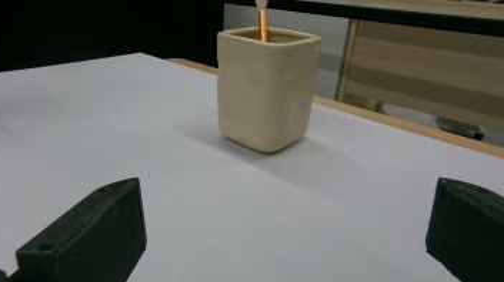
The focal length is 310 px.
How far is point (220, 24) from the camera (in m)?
1.495
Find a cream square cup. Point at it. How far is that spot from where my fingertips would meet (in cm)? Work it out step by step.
Where the fingertips would meet: at (282, 188), depth ~ 11.2 cm
Cream square cup: at (267, 70), depth ~ 26.3 cm
Forward = object depth - fingertip depth = 26.3 - 11.2 = 15.1 cm
Right of the fingertips ~ 0.0 cm
Down from the fingertips ~ -9.2 cm
Distance = sqrt(forward**2 + right**2 + down**2) = sqrt(15.1**2 + 0.0**2 + (-9.2)**2) = 17.7 cm
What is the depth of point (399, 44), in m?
1.291
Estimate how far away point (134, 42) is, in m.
1.453
